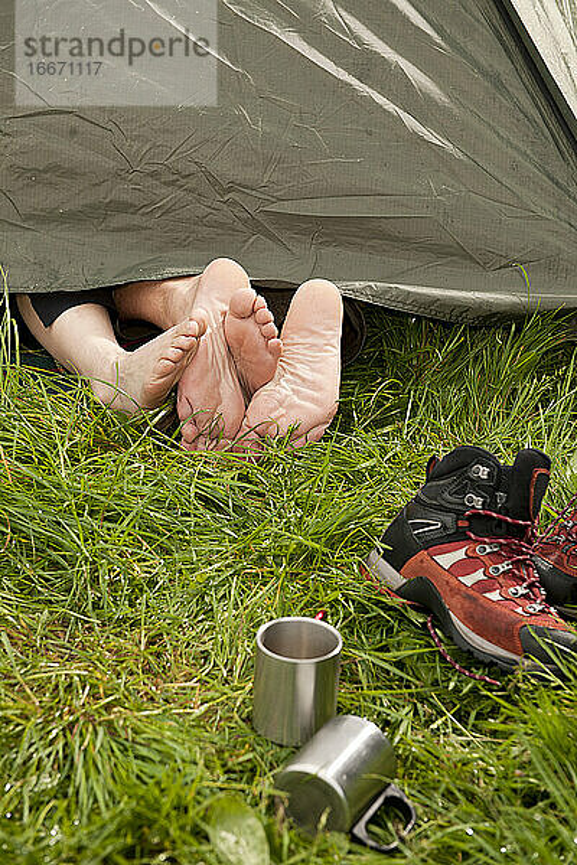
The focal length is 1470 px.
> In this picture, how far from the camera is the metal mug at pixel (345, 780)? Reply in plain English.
126 cm.
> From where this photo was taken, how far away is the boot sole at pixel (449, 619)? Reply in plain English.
150 cm, roughly.
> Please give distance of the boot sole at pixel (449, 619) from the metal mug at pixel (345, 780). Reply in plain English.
The distance is about 28 cm.
